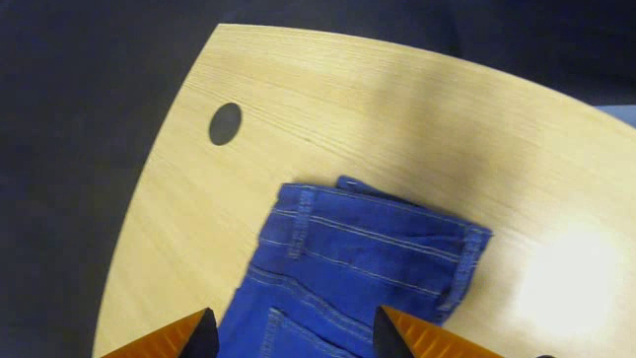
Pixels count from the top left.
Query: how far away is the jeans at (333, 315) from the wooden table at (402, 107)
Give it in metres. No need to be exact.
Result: 0.19 metres.
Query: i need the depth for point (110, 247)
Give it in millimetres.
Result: 410 millimetres.
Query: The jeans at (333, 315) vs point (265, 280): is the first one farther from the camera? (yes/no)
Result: No.
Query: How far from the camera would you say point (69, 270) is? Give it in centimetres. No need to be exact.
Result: 35 centimetres.
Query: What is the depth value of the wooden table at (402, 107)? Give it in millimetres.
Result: 239 millimetres.
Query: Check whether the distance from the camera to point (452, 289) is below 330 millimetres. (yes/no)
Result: Yes.
